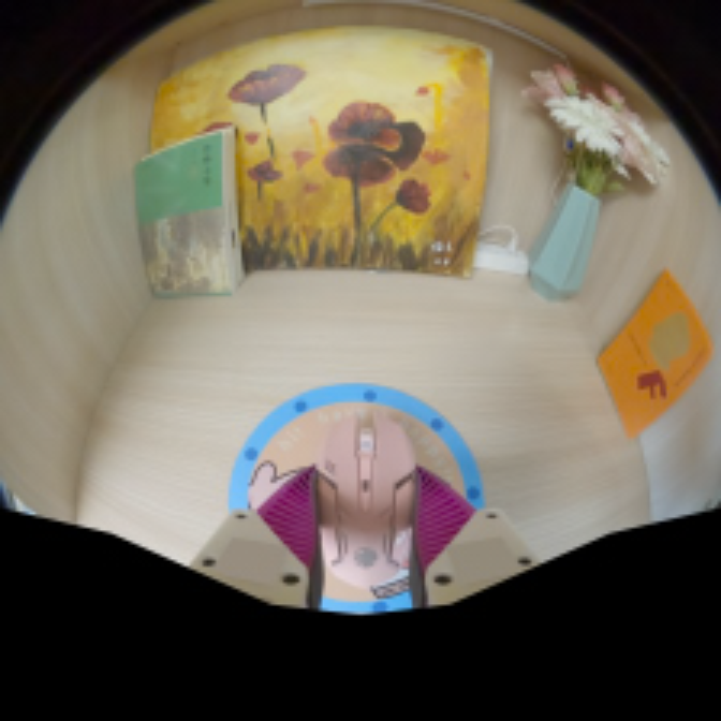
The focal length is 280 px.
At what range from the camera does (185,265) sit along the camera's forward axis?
332 mm

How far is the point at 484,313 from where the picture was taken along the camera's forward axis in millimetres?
352

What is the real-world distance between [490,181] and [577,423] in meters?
0.379

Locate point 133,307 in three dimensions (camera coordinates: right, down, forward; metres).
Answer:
(-0.351, -0.080, 0.320)

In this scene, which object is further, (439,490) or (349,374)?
(349,374)

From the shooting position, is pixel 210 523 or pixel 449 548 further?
pixel 210 523

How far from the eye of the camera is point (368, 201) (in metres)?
0.322

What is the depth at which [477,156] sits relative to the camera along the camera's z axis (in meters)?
0.266

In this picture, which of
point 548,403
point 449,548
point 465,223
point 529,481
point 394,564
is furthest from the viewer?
point 465,223

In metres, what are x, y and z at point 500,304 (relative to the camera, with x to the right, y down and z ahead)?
(0.201, -0.080, 0.367)

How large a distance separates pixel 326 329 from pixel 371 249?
0.448 ft

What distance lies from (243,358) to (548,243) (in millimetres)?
444

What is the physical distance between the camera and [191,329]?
1.057ft

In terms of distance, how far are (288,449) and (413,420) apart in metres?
0.116

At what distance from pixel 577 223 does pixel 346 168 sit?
0.326m

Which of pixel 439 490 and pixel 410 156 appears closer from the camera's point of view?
pixel 439 490

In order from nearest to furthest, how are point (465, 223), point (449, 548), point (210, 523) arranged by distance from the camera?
1. point (449, 548)
2. point (210, 523)
3. point (465, 223)

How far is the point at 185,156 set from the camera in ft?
0.753

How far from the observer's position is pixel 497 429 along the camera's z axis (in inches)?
9.74

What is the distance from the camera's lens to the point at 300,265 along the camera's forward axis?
1.263 feet

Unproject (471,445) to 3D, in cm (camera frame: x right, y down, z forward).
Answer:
(10.2, 8.0, 23.8)

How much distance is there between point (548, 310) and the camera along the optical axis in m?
0.368

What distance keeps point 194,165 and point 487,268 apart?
0.468 meters
